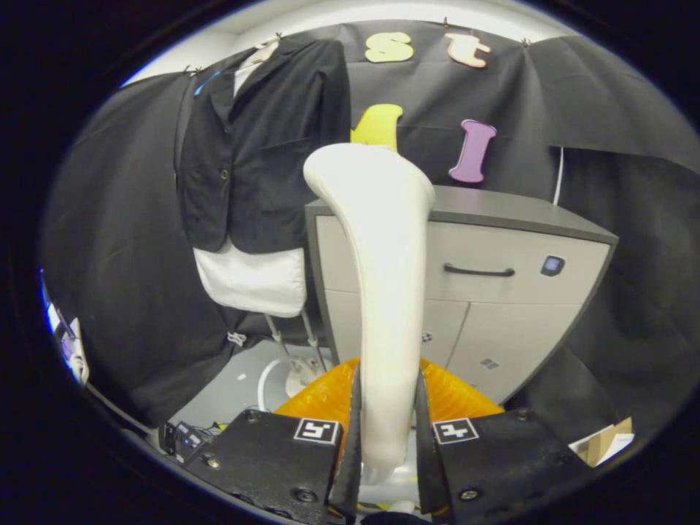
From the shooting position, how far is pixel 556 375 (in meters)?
0.51

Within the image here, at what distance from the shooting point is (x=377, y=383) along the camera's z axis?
0.10 meters

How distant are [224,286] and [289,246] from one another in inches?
9.66

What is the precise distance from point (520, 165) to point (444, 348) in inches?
31.83

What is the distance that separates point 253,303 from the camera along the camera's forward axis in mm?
564

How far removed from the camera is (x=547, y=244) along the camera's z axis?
26.2 centimetres

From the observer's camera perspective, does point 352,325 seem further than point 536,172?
No

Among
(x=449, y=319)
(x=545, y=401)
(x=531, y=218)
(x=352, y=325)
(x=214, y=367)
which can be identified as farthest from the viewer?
(x=214, y=367)

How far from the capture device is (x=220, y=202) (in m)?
0.45

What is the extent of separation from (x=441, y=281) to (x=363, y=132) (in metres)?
0.71

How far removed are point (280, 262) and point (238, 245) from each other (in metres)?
0.12

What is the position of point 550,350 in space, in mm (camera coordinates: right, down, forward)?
(429, 227, 336)

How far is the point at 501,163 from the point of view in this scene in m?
0.67

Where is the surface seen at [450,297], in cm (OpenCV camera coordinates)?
(16.5, 6.7, 35.8)

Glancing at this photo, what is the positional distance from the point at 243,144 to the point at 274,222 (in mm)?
216

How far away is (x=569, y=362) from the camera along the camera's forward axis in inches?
18.46

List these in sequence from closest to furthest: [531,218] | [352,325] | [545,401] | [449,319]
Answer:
1. [531,218]
2. [449,319]
3. [352,325]
4. [545,401]

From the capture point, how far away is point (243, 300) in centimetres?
56.3

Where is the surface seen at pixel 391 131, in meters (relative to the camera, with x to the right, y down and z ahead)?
(0.128, -0.551, 0.723)

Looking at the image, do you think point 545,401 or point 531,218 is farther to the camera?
point 545,401

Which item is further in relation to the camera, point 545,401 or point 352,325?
point 545,401

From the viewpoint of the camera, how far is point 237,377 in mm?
1178

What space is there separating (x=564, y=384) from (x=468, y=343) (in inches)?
24.69
